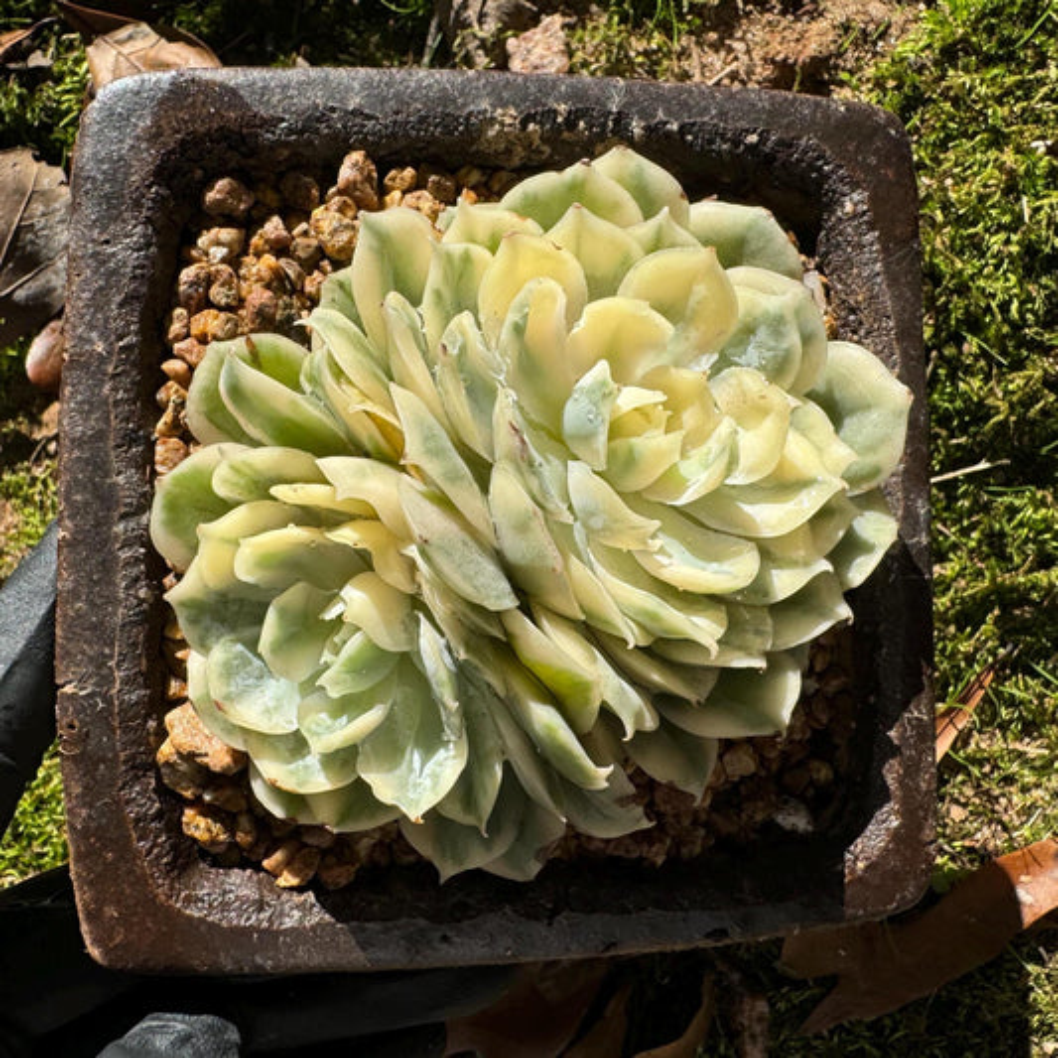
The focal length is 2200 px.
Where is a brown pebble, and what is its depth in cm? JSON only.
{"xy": [201, 743], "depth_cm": 29.8}
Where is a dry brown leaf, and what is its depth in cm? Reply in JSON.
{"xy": [141, 54], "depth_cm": 39.2}
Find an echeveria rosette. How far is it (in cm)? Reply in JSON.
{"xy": [523, 513], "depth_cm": 25.3}
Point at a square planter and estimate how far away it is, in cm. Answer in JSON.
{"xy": [122, 562], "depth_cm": 29.5}
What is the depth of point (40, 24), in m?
0.409
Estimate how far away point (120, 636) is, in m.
0.295
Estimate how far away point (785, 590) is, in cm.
26.9
